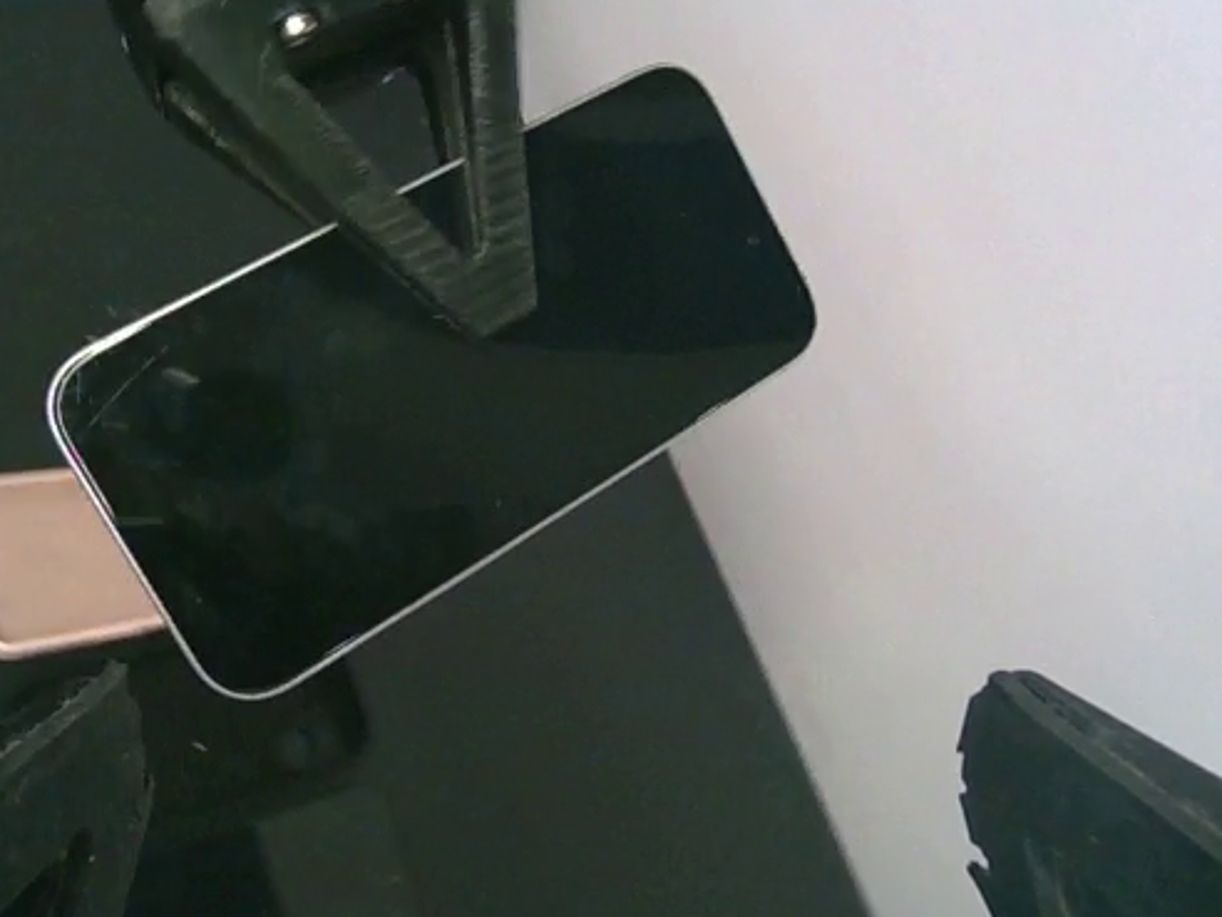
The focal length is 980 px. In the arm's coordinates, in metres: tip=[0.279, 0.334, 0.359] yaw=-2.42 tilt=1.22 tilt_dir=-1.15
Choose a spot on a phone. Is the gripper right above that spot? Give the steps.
Phone: pixel (304, 458)
Going straight down, the gripper lands: left of the picture
Error right in the picture ≈ -0.003 m
Error up in the picture ≈ 0.066 m
Picture right, in the arm's axes = (cos(yaw), sin(yaw)) = (cos(-2.42), sin(-2.42)) = (-0.751, -0.661)
Picture up, in the arm's axes = (-sin(yaw), cos(yaw)) = (0.661, -0.751)
Move = error right × picture right + error up × picture up = -0.003 × (-0.751, -0.661) + 0.066 × (0.661, -0.751) = (0.046, -0.048) m
Target = tip + move = (0.279, 0.334) + (0.046, -0.048) = (0.325, 0.286) m
Distance to move = √(0.046² + (-0.048)²) = 0.066 m
Lined up (within 0.02 m)? 0.066 ≥ 0.02, so no
